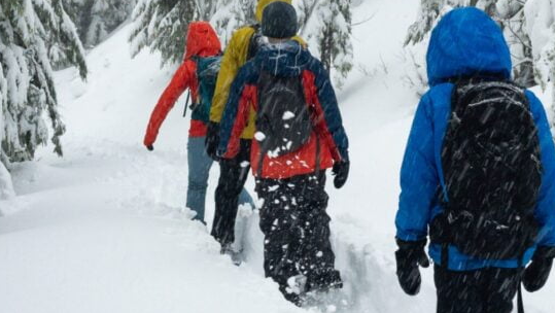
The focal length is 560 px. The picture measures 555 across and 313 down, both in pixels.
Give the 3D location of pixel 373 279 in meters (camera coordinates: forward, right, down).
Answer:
(4.98, 0.87, 1.11)

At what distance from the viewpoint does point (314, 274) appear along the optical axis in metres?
4.84

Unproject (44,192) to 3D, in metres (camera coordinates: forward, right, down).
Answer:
(8.55, -3.40, 0.53)

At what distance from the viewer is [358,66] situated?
17450mm

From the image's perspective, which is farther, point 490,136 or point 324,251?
point 324,251

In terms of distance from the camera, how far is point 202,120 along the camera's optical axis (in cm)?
628

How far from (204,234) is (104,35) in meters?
32.6

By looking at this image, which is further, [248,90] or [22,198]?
[22,198]

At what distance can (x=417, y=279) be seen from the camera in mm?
2696

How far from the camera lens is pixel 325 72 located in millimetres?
4796

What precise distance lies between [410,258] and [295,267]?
7.50ft

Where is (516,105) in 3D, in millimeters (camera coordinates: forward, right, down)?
(2399, 1041, -222)

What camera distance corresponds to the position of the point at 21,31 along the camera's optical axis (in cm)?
876

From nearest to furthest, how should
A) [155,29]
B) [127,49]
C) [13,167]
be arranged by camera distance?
1. [13,167]
2. [155,29]
3. [127,49]

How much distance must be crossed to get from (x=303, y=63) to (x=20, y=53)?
20.1 feet

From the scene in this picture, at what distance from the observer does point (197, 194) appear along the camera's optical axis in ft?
21.5

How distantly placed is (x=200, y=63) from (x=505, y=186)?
435 cm

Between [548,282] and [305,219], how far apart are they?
2.08 m

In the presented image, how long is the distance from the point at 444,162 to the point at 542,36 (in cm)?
392

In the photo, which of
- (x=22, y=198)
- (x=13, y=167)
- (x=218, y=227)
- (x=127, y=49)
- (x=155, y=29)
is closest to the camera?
(x=218, y=227)

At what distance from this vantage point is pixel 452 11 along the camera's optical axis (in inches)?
103

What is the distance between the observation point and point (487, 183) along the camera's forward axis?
7.94 feet

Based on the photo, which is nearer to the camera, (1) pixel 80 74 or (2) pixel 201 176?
(2) pixel 201 176
